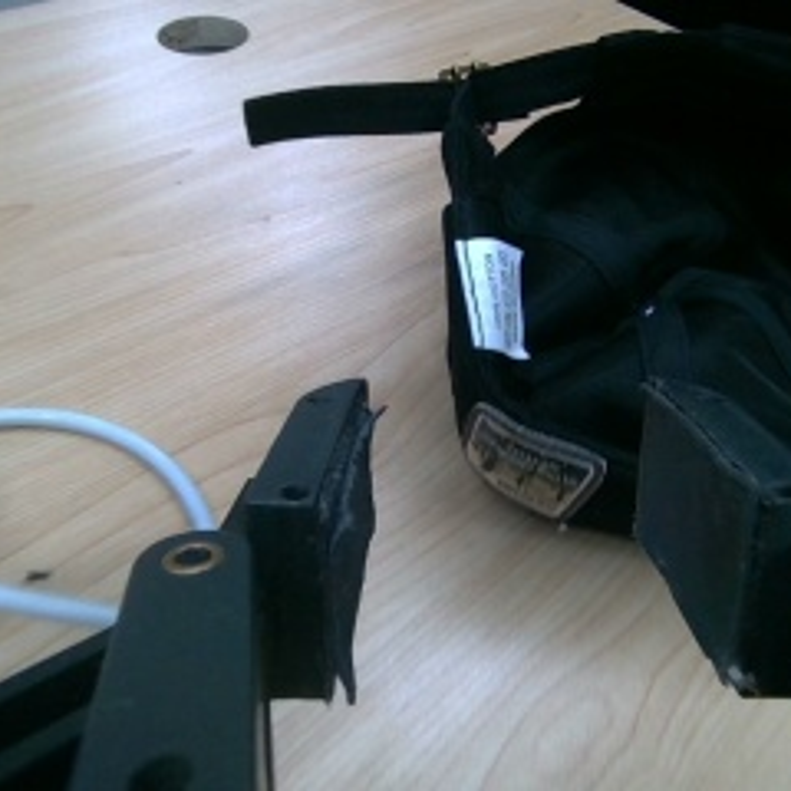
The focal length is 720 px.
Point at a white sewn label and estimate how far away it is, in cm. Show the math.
Position in the image: (489, 298)
Opposite edges: (465, 300), (518, 296)
Size in pixels = √((518 - 465)² + (300 - 296)²) = 53 px
Real size ≈ 1.3 cm
Depth = focal length · real size / size in pixels = 720 · 1.3 / 53 = 17.7 cm
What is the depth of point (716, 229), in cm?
25.6
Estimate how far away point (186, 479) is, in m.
0.204
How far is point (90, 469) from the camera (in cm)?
21.0
